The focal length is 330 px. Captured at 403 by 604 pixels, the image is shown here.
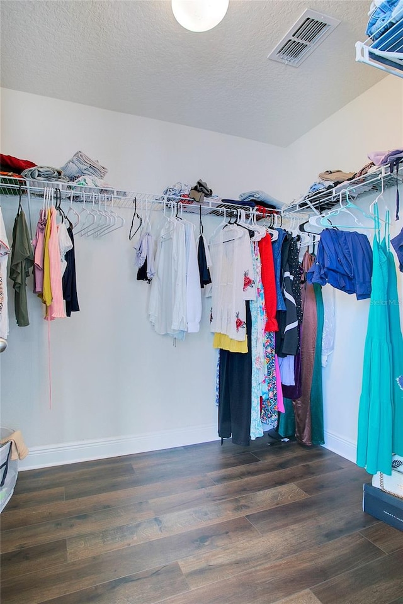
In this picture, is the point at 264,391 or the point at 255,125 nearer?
the point at 264,391

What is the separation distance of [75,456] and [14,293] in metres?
1.25

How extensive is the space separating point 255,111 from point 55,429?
110 inches

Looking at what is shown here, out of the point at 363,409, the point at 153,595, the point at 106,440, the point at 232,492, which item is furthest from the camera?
the point at 106,440

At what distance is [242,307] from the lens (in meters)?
2.13

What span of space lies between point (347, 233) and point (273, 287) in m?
0.56

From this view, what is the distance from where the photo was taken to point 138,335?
2.57m

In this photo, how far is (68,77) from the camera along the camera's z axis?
2146mm

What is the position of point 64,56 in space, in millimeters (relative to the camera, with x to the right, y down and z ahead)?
(-826, -1480, 1979)

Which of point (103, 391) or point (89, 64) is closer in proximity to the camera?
point (89, 64)

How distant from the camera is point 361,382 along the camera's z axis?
7.82ft

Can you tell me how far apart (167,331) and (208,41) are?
71.7 inches

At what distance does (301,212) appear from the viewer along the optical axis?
265 cm

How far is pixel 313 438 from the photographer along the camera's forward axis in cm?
261

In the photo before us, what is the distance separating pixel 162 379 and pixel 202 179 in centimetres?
170

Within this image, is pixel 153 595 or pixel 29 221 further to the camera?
pixel 29 221

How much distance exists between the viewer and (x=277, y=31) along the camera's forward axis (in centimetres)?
180

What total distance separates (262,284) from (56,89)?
6.44 feet

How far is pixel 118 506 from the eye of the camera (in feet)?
6.17

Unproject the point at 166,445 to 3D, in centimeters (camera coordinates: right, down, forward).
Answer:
(-28, 114, 262)

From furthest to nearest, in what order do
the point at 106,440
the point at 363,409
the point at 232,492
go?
the point at 106,440
the point at 232,492
the point at 363,409

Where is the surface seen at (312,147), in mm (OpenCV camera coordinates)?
(944, -1321, 2803)

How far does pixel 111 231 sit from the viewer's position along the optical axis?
7.95 feet
